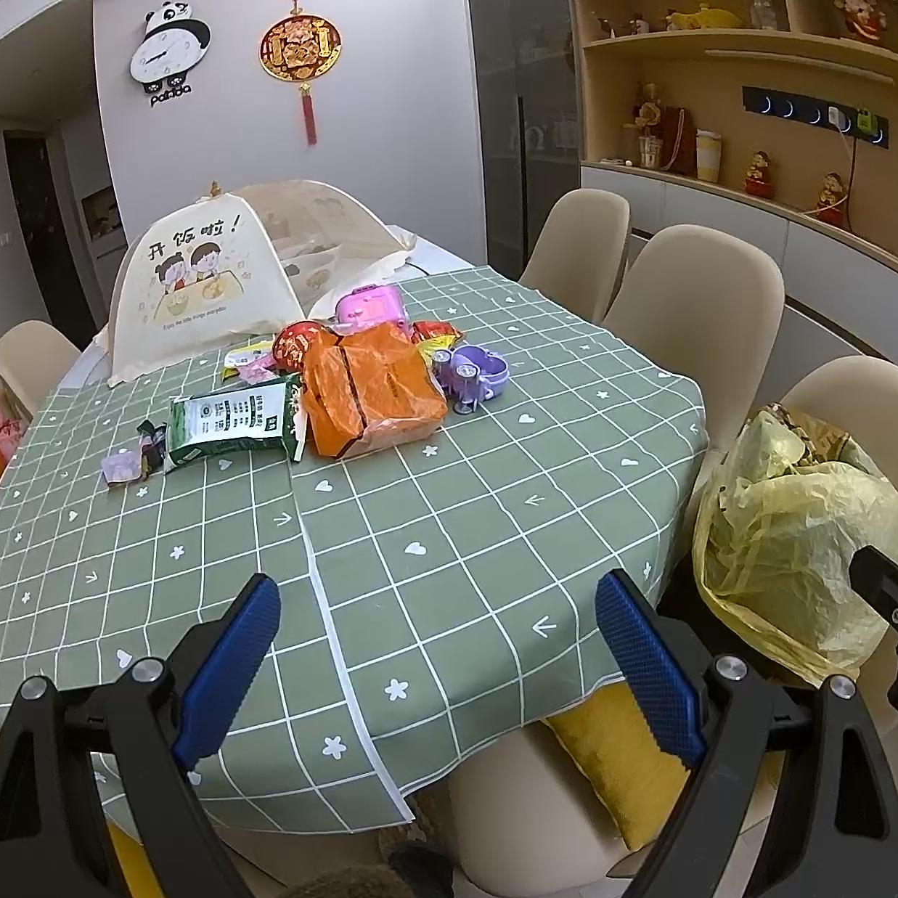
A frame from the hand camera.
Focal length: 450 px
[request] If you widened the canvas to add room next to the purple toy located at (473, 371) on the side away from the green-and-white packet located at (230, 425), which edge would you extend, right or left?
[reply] Right
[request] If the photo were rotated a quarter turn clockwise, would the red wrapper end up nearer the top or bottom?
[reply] Top
